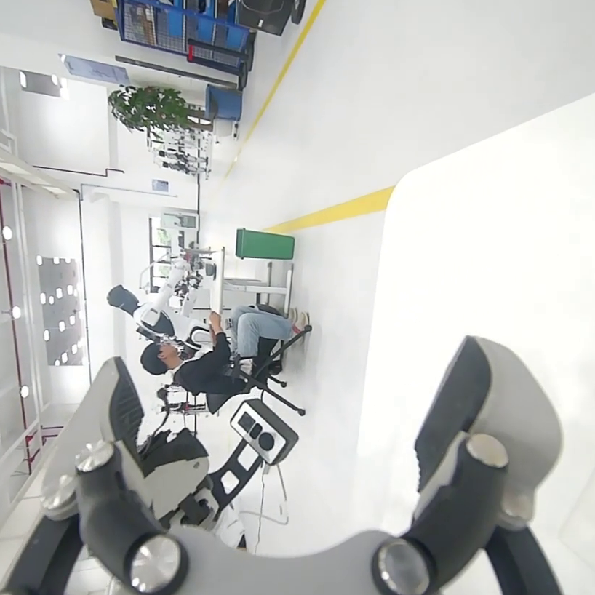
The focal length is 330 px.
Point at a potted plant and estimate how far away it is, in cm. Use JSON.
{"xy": [153, 108], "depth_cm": 449.1}
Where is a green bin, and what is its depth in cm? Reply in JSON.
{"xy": [252, 244], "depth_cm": 260.0}
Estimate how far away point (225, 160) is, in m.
5.541
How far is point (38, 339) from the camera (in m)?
6.179
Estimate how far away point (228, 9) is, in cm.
346.0
